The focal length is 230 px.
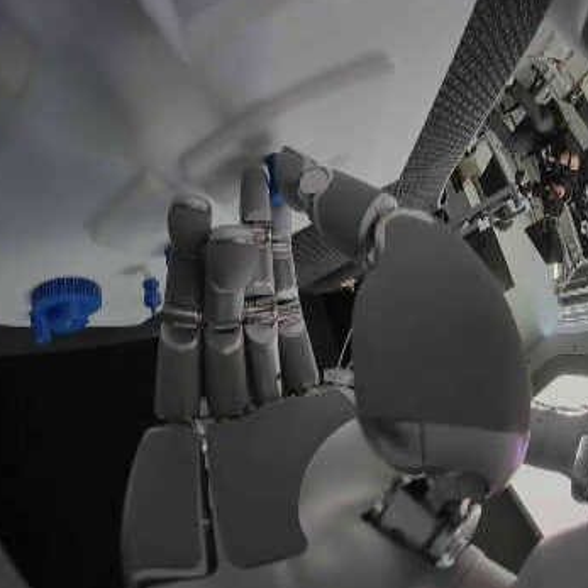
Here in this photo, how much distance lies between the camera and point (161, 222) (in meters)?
0.126

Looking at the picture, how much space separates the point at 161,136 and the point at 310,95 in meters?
0.067

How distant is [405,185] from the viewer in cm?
26.2

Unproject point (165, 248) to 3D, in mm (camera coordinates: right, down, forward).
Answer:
(-96, -24, 153)

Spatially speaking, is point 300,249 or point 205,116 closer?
point 205,116

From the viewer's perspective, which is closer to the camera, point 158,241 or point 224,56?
point 224,56

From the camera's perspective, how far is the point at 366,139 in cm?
13.3

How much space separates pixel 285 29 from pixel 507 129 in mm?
2704

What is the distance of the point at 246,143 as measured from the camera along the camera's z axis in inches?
3.81

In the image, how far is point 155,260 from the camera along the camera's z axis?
161mm

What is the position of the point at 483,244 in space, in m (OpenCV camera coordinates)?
(1.053, -0.193, 0.966)

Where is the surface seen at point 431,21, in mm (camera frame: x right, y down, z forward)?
(61, -100, 59)

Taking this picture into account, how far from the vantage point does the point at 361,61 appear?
0.077 metres

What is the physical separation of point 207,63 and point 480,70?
0.183 metres

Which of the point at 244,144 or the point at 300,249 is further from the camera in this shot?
the point at 300,249

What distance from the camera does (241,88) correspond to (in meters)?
0.075

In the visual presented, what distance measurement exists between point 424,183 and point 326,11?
0.988 feet

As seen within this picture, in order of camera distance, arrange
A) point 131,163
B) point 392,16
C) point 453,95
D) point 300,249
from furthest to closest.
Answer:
point 300,249 → point 453,95 → point 131,163 → point 392,16

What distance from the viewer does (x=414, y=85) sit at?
99 mm

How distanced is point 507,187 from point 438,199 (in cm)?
89.4

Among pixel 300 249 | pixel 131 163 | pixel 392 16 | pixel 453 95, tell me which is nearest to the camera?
pixel 392 16

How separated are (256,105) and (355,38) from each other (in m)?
0.049

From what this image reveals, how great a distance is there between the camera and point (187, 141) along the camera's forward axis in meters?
0.087
